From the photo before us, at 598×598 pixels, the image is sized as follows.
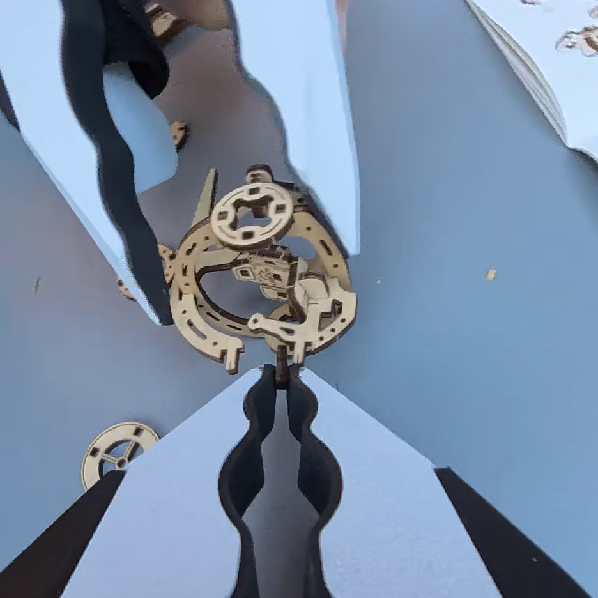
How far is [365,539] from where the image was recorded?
75 mm

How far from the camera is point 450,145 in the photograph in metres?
0.216

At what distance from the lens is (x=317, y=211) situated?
143mm

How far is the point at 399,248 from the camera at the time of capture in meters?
0.193

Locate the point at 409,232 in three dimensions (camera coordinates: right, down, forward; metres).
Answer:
(0.040, -0.021, 0.196)

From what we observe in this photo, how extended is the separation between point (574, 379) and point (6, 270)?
0.229m

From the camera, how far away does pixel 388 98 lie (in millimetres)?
239

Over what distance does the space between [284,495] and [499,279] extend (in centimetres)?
10.0

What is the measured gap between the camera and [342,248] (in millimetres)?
143

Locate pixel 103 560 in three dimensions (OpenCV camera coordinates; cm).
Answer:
(-2.9, 3.9, 7.0)

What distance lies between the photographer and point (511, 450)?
0.466 feet

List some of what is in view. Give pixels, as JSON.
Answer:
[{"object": "tiny wooden peg", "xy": [281, 366]}]

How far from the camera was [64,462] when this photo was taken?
0.560 ft
